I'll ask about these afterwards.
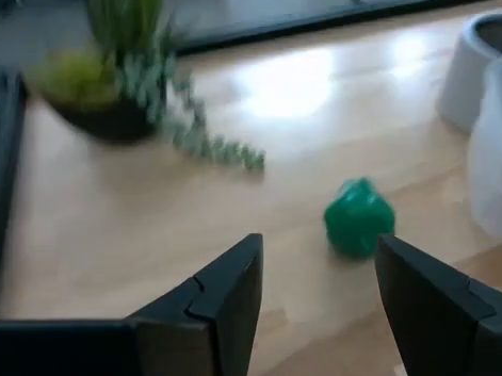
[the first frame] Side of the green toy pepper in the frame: right.
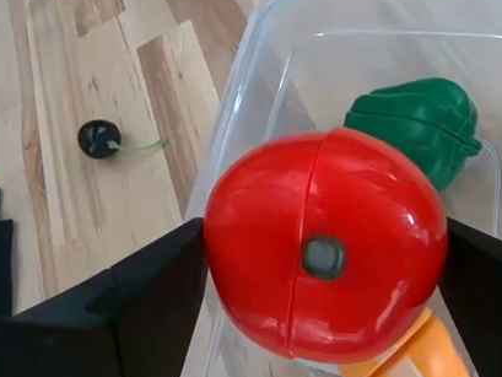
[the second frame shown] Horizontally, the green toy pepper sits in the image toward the right.
